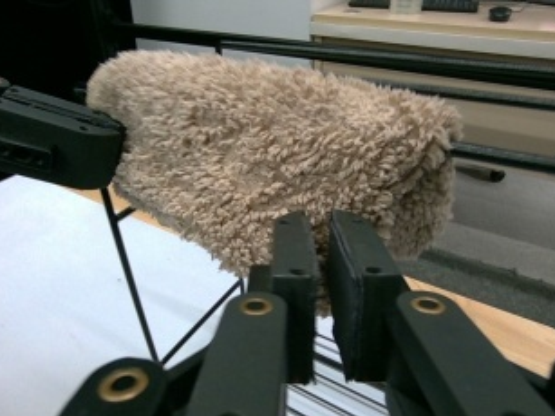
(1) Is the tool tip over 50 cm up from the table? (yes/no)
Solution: no
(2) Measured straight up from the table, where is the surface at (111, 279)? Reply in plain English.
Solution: Relative to the table, the height of the surface at (111, 279) is 0.0 cm.
